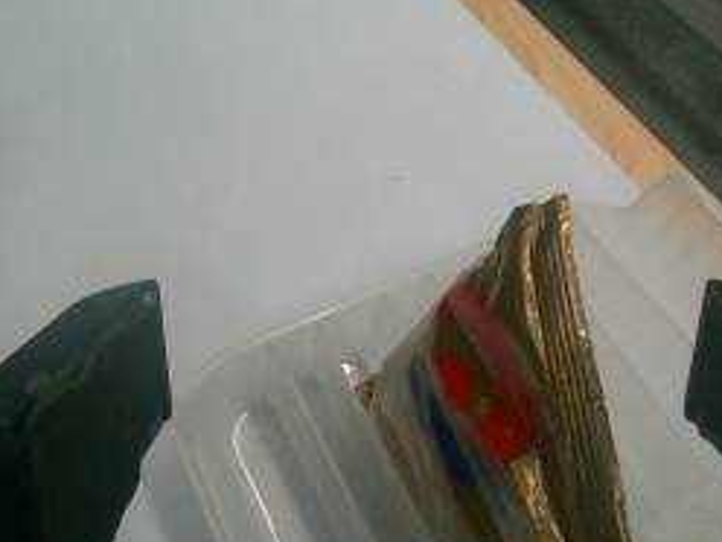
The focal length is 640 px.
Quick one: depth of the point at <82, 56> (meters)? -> 0.396 m from the camera.
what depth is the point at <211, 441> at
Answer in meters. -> Estimated at 0.290 m.
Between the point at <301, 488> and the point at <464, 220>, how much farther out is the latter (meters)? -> Close to 0.080 m.
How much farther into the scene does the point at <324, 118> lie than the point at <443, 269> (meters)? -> It's 0.113 m farther away.
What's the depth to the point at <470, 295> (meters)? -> Maybe 0.141 m.
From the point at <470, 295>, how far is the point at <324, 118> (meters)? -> Straight line: 0.273 m.
